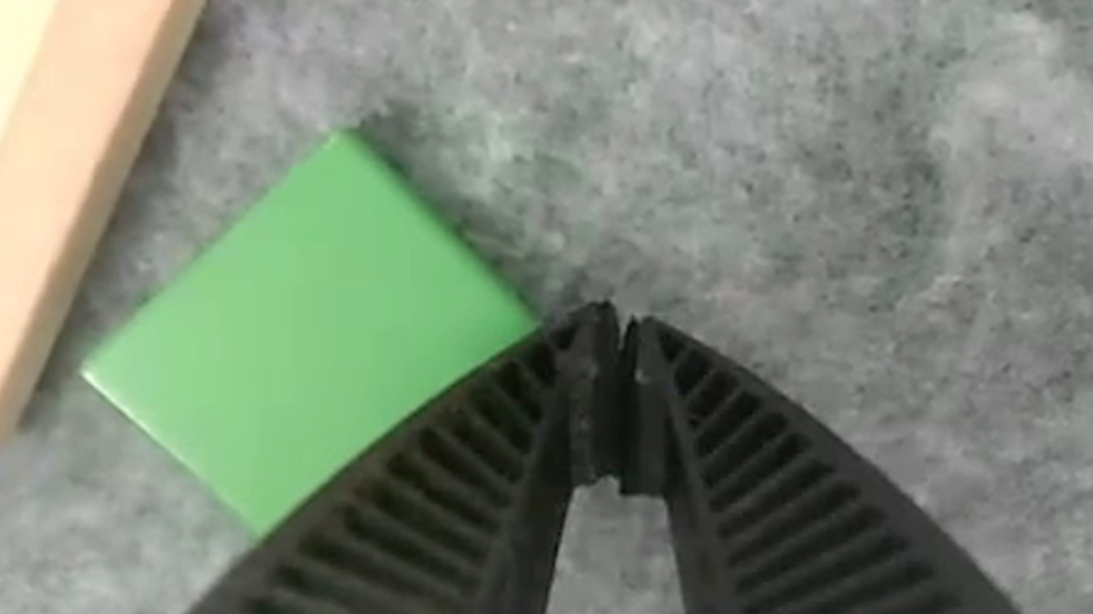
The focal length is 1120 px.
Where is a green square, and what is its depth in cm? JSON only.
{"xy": [302, 353], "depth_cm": 11.2}
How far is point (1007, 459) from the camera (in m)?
0.133
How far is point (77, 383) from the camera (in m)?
0.121
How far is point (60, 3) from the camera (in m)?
0.110
